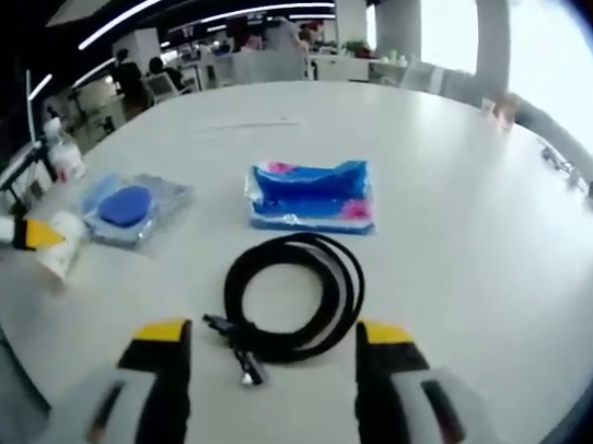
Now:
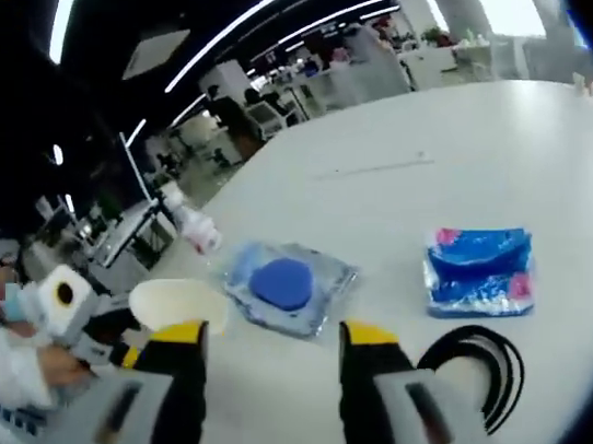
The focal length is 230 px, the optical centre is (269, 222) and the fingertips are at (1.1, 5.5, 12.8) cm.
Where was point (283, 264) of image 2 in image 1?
[130, 190]
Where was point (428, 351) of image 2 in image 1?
[242, 256]
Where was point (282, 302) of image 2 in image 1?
[119, 219]
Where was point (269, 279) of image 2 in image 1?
[115, 202]
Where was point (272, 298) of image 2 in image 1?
[113, 217]
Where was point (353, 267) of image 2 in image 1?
[185, 186]
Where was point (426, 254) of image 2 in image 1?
[251, 172]
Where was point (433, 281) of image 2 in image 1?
[257, 196]
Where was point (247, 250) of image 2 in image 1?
[104, 182]
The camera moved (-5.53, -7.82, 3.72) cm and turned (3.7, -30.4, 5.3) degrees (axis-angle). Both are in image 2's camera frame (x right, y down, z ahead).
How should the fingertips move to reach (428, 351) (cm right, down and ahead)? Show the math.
Same point in image 1: (242, 256)
Lens distortion: too large to triangulate
Depth ≈ 14.5 cm
Right of the camera ≈ 14.3 cm
Down from the camera ≈ 11.6 cm
Offset = (right, down, depth) − fingertips = (14.3, 11.6, 14.5) − (1.1, 5.5, 12.8) = (13.2, 6.1, 1.7) cm
Is that point where the fingertips would close? no
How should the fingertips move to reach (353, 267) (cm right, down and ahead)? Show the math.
Same point in image 1: (185, 186)
Lens distortion: too large to triangulate
Depth ≈ 26.0 cm
Right of the camera ≈ 10.2 cm
Down from the camera ≈ 5.4 cm
Offset = (right, down, depth) − fingertips = (10.2, 5.4, 26.0) − (1.1, 5.5, 12.8) = (9.1, -0.1, 13.2) cm
Is that point where the fingertips would close? no
